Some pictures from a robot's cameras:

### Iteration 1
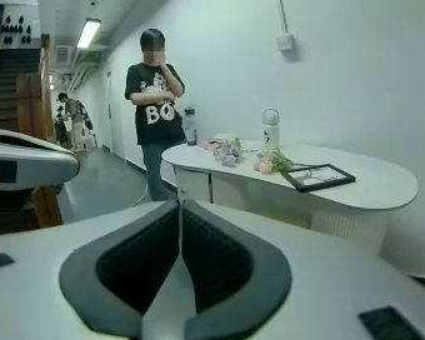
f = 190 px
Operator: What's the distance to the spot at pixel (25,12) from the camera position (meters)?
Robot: 2.29
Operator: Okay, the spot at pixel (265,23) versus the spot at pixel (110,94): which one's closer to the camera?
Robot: spot at pixel (265,23)

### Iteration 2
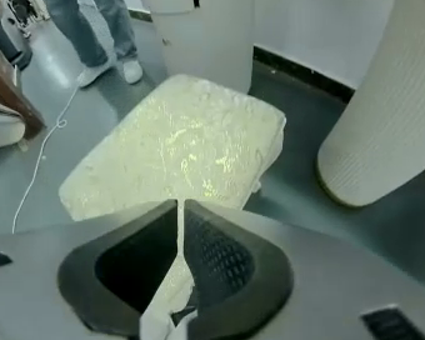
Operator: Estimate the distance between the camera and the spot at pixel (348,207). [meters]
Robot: 0.62
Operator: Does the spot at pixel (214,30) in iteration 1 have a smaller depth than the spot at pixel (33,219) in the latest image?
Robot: No.
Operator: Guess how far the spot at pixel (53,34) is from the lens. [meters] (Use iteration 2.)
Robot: 1.61
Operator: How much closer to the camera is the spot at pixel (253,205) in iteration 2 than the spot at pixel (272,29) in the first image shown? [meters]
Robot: 0.23
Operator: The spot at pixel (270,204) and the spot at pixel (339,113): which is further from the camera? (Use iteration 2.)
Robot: spot at pixel (339,113)
